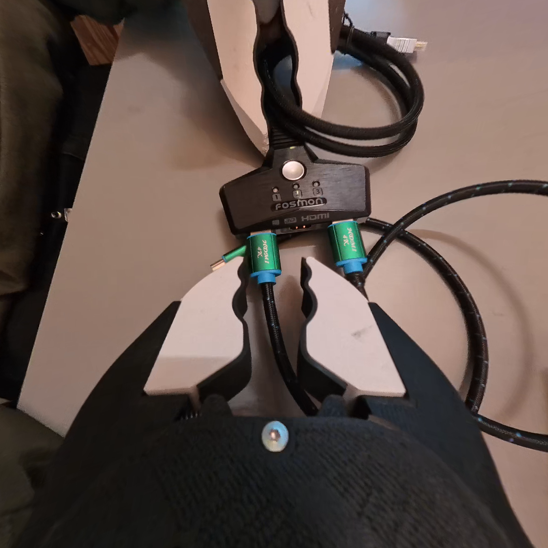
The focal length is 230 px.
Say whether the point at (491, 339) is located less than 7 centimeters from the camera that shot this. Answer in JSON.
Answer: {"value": false}
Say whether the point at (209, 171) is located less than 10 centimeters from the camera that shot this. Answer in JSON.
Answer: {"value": false}
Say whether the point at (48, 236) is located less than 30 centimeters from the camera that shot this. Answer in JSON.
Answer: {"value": true}
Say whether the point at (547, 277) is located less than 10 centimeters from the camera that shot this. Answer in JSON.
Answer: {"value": false}
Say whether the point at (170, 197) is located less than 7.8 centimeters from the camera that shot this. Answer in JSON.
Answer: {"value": false}
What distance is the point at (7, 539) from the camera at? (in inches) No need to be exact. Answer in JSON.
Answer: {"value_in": 4}
